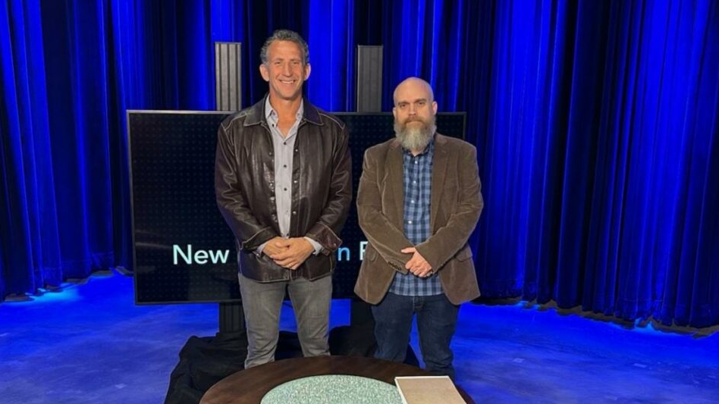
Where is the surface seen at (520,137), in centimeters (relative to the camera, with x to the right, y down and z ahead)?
(106, -42, 387)

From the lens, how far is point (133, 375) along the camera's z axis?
2794 millimetres

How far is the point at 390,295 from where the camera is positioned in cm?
221

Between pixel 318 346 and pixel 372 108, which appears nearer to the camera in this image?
pixel 318 346

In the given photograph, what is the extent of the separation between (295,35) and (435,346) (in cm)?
129

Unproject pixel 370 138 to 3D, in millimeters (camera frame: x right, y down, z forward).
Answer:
(55, -318, 2937)

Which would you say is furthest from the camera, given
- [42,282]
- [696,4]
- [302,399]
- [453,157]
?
[42,282]

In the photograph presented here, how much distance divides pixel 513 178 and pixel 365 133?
141 cm

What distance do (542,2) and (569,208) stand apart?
4.28 ft

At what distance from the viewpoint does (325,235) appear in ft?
7.36

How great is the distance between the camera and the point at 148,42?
4.25m

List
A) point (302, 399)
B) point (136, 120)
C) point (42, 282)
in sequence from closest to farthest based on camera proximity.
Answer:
point (302, 399)
point (136, 120)
point (42, 282)

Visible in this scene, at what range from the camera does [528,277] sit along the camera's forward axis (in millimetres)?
3928

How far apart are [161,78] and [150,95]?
0.15 metres

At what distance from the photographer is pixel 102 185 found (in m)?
4.33

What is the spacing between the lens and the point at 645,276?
3.56 meters

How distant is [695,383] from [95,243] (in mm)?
3940

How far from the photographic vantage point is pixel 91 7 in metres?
4.13

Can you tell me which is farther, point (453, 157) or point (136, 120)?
point (136, 120)

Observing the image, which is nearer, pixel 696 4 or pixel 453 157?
pixel 453 157

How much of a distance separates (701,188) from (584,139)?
27.3 inches

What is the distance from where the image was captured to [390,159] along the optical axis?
2.19m

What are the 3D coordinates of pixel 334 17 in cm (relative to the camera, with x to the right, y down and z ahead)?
(-18, -128, 409)
